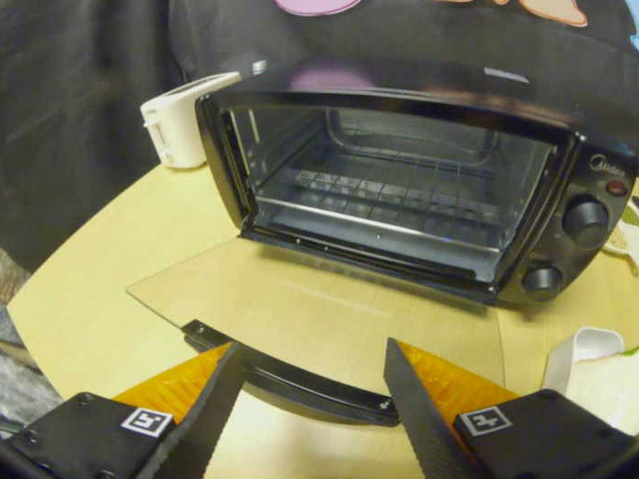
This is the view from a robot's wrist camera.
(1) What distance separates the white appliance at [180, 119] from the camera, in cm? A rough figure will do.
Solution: The depth is 44 cm.
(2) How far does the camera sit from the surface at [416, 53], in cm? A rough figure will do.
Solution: About 49 cm from the camera.
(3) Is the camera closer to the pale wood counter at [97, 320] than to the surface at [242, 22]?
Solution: yes
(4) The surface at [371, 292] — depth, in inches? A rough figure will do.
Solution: About 11 in from the camera.
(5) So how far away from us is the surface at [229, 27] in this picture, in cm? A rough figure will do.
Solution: Depth: 57 cm.
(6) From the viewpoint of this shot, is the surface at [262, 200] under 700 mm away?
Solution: yes
